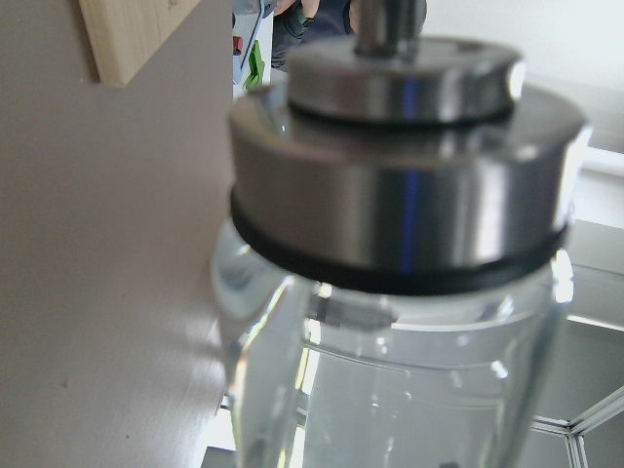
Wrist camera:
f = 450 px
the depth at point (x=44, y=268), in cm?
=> Its depth is about 29.3 cm.
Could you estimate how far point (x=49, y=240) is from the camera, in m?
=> Around 0.292 m.
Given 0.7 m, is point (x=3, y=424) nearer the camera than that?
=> Yes.
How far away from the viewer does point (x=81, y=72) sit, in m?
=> 0.287 m or so.
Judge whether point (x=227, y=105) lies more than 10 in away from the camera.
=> Yes.
